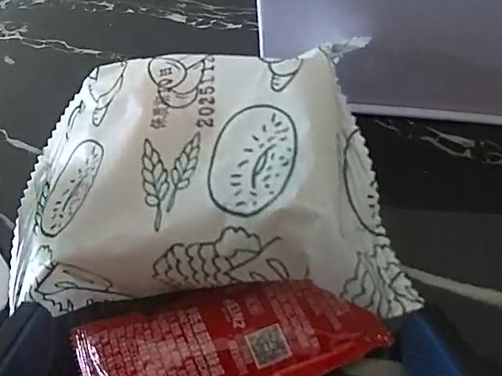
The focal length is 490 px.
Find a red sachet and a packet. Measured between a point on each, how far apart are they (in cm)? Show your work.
Red sachet: at (171, 366), depth ≈ 11.1 cm
Packet: at (184, 169), depth ≈ 10.8 cm
Gap in the image plane ≈ 4.8 cm
Depth gap = 11.1 − 10.8 = 0.3 cm
Distance = √(gap in the image plane² + depth gap²) = √(4.8² + 0.3²) = 4.8 cm
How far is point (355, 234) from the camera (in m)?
0.106
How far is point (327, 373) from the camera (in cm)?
11.4
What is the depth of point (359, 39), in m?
0.143
